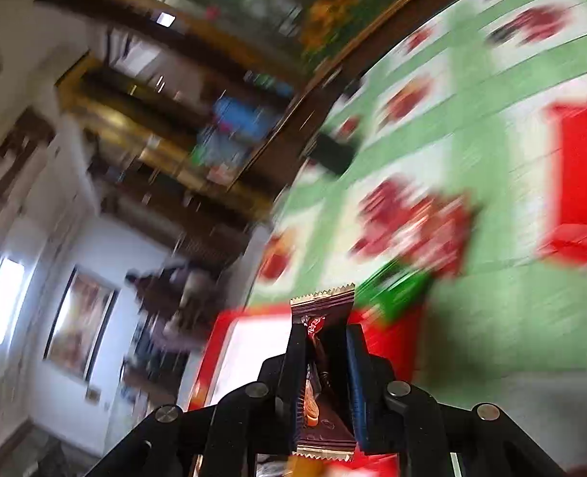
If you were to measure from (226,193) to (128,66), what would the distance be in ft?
9.41

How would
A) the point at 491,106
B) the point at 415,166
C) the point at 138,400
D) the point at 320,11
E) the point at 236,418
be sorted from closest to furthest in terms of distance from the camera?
the point at 236,418
the point at 491,106
the point at 415,166
the point at 320,11
the point at 138,400

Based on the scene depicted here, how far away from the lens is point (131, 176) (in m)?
3.52

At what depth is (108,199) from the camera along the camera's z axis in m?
4.26

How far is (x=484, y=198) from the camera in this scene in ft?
0.53

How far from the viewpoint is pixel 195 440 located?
61 mm

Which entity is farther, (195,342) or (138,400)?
(138,400)

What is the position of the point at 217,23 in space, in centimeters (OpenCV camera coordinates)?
(-41.0, -107.6, 116.6)

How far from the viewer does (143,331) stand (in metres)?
4.04

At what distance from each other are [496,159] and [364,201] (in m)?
0.15

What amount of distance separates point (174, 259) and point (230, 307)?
2.27 meters

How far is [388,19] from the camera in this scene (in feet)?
2.86

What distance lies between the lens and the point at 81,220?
4.29 m

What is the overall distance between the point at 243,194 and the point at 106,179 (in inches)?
94.88

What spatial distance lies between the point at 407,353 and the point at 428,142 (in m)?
0.19

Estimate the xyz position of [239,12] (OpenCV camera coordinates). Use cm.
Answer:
(-29.3, -109.6, 111.6)

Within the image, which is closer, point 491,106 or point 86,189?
point 491,106

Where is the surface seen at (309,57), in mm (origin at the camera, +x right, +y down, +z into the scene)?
(55, -880, 1245)

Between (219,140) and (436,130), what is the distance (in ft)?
5.65

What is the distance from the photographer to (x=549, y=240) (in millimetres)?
109

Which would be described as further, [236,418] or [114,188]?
[114,188]

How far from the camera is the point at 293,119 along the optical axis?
144.4 centimetres

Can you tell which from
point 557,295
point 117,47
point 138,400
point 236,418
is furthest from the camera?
point 138,400
